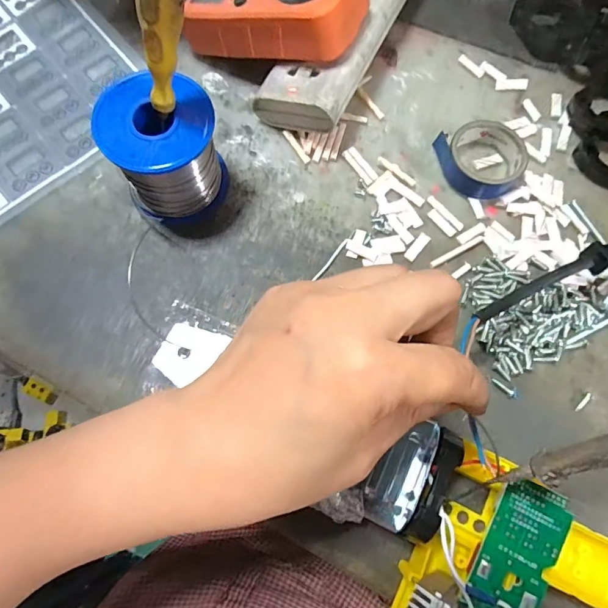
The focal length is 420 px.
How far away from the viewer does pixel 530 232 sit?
0.291m

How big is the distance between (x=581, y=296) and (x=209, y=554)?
0.363 meters

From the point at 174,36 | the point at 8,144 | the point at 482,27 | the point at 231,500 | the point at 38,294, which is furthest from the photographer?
the point at 482,27

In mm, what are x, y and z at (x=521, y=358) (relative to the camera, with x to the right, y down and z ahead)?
(136, 34, 264)

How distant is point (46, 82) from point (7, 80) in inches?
1.15

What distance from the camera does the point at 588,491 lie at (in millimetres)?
245

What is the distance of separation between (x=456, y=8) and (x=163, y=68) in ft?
0.868

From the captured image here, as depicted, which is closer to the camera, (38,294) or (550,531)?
(550,531)

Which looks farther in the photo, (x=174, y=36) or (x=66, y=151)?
(x=66, y=151)

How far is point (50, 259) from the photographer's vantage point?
27.6cm

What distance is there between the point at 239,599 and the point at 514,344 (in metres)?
0.288

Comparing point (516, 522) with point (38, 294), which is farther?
point (38, 294)

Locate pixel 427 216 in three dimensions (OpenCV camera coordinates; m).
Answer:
(0.086, -0.061, 0.292)

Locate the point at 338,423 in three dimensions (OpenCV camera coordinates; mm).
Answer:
(10, 36, 128)

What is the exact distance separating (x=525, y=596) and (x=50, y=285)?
31.8cm

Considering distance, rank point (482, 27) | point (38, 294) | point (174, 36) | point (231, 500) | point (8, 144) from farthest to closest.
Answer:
1. point (482, 27)
2. point (8, 144)
3. point (38, 294)
4. point (174, 36)
5. point (231, 500)

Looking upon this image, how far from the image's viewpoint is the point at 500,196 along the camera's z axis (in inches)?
11.61

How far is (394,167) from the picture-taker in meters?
0.298

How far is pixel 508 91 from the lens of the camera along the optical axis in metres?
0.323

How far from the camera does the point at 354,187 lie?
296 mm

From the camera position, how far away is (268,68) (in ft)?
0.973

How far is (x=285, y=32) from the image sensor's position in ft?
0.864

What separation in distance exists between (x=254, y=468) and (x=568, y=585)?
0.192 metres
